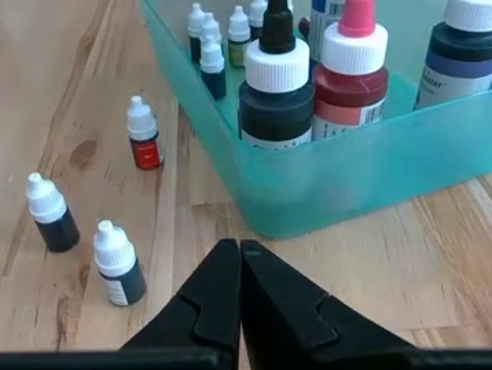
Measured in 3D, the distance from the teal bin at (300, 187) to the white cap at (114, 248) is 0.09 metres.
From the image, the width of the white cap at (114, 248) is estimated at 0.02 metres.
The white cap at (114, 248) has a depth from the camera of 0.20 metres.
